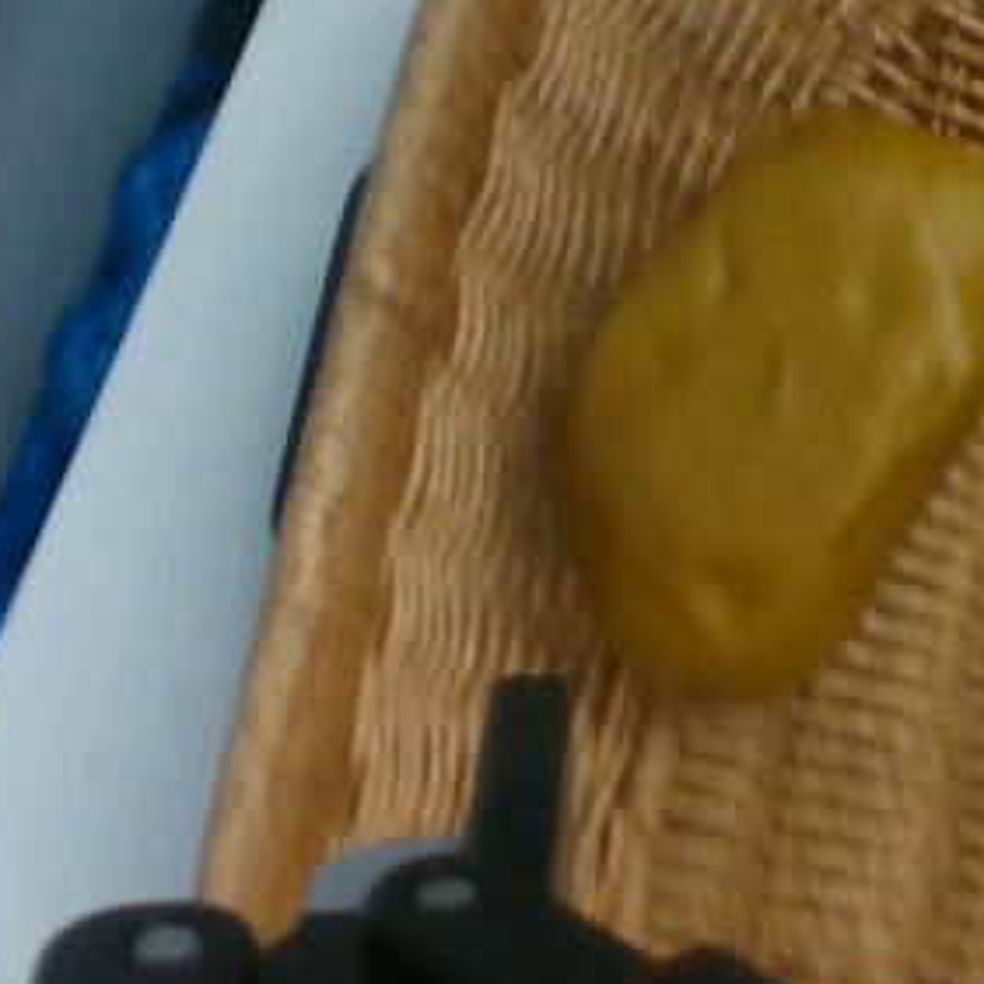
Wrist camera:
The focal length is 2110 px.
Q1. Let's figure out how wide the potato is. [meters]
A1. 0.055

Q2. how long the potato in real life
[meters]
A2. 0.092

